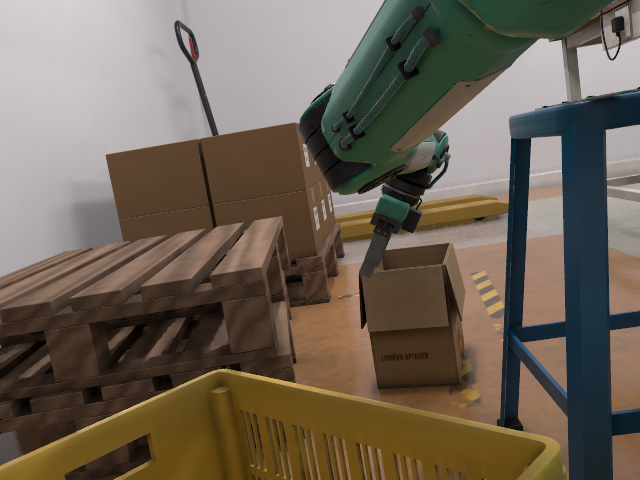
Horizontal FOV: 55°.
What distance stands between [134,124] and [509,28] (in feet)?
8.296

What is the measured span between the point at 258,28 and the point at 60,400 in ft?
10.948

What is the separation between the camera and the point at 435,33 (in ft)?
1.187

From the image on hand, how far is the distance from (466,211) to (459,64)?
2.611m

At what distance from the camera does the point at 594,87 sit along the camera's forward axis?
382.9 centimetres

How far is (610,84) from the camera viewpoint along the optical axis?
12.540 feet

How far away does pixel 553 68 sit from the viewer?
3.824 meters

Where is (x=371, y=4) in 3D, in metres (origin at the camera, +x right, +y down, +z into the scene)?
(0.322, -1.473, 3.818)

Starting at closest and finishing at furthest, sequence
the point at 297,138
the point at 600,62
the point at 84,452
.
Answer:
the point at 84,452, the point at 297,138, the point at 600,62

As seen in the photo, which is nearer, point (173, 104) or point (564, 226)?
point (564, 226)

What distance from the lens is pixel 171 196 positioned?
1.847m

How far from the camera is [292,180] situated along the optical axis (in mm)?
1804

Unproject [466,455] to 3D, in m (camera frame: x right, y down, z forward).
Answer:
(0.113, 0.167, 0.472)

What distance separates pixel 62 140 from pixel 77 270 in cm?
80.6

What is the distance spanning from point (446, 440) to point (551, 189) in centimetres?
358.2

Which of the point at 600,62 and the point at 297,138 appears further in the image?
the point at 600,62

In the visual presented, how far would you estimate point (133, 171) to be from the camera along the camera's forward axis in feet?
6.059

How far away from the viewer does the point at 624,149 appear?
12.715ft

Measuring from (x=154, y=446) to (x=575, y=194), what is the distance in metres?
0.486

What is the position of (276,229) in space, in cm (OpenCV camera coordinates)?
(-10.0, -2.4, 140.6)

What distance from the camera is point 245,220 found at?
1836 millimetres

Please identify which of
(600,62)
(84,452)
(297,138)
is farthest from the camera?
(600,62)
